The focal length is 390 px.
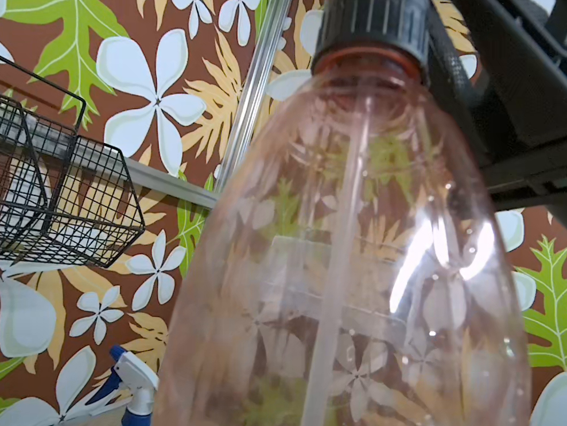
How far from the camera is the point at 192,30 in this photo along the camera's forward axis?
0.688 meters

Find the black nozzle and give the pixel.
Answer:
(375, 18)

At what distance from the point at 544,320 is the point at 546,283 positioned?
56mm

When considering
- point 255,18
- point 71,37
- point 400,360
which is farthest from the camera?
point 255,18

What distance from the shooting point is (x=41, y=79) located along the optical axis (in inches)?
18.32

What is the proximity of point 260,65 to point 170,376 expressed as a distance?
33.38 inches

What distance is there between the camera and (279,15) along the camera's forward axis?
85.5 centimetres

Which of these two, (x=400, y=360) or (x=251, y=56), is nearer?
(x=400, y=360)

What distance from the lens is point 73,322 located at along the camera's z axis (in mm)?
621

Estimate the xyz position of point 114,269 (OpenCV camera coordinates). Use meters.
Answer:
(-0.276, 0.092, 0.665)

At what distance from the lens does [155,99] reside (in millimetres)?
652

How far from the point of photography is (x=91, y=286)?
634mm

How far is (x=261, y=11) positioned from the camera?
0.843m

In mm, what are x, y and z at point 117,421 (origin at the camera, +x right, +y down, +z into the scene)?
(-276, 331, 652)

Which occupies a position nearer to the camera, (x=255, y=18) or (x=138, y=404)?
(x=138, y=404)

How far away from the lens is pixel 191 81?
71.2cm

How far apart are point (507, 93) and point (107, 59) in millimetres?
567

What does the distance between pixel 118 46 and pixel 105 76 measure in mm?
43
